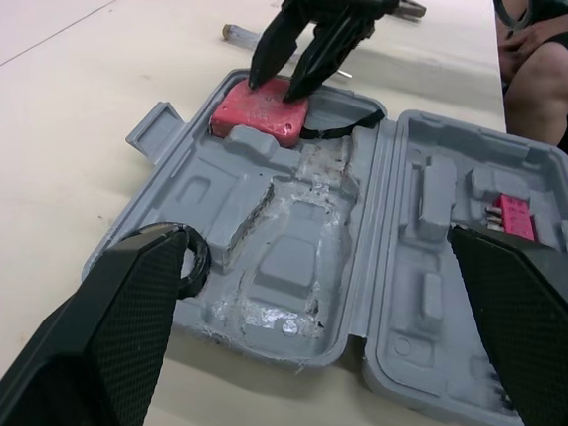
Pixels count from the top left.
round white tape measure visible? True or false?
false

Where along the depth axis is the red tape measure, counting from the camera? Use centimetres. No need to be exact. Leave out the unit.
26

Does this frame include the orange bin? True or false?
false

